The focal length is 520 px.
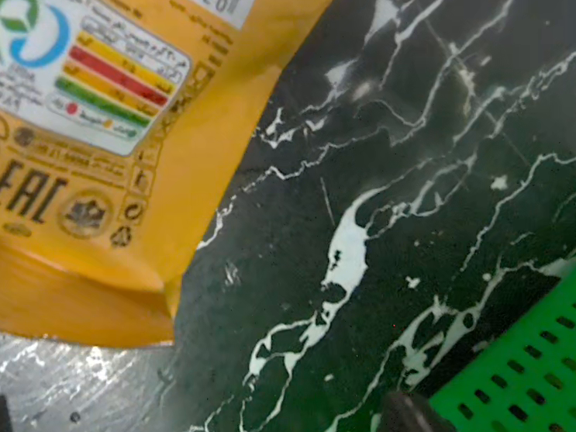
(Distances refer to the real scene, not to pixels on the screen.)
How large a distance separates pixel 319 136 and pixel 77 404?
10.0 centimetres

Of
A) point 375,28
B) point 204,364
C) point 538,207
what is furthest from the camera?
point 538,207

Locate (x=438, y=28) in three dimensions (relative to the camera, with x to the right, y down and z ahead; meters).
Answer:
(0.042, -0.051, 0.152)

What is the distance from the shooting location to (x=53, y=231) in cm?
9.5

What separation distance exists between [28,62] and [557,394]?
0.574 ft

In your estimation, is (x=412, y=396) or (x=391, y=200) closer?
(x=412, y=396)

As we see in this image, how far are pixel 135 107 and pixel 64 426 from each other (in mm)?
102

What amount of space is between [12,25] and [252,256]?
0.096m

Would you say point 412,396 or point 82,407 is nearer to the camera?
point 412,396

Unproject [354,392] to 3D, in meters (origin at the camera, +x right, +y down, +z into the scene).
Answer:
(0.020, 0.055, 0.199)

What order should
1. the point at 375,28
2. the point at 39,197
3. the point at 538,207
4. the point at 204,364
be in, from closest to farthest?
the point at 39,197, the point at 375,28, the point at 204,364, the point at 538,207

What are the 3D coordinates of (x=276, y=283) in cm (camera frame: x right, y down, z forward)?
(-0.5, 1.8, 16.4)

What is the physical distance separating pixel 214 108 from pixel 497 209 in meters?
0.120

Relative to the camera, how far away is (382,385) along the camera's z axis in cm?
20.3

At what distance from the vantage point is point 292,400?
0.187 m

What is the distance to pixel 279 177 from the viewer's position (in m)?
0.149

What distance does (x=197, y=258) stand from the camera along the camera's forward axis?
5.82 inches

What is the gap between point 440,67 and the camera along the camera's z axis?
6.21 inches

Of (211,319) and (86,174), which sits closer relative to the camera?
(86,174)

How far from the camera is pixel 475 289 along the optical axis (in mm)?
204

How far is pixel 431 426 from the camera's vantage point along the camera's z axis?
97 millimetres

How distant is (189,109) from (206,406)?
0.103m

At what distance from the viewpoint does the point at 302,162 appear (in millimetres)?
150
